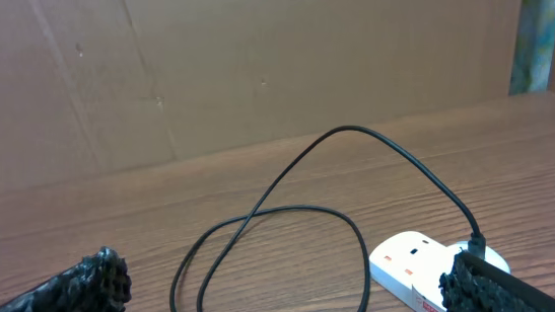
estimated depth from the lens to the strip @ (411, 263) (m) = 0.29
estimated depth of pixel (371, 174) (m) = 0.47
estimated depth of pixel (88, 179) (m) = 0.64
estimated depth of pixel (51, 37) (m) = 0.55
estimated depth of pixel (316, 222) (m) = 0.40
